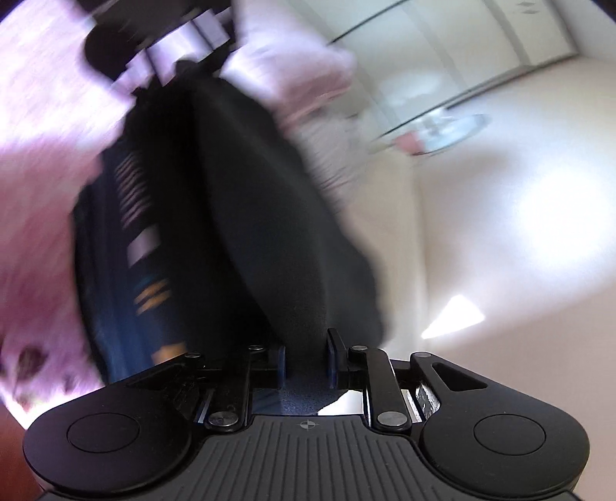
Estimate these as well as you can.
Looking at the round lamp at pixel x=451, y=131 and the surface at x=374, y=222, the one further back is the round lamp at pixel x=451, y=131.
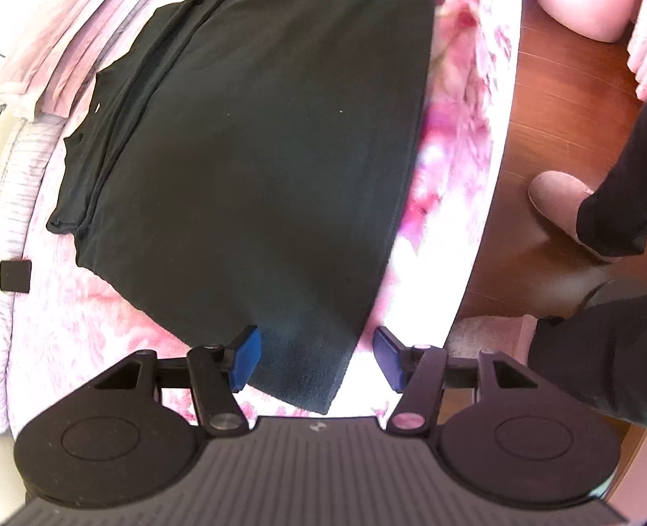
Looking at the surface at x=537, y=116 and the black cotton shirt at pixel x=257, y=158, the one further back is the surface at x=537, y=116.
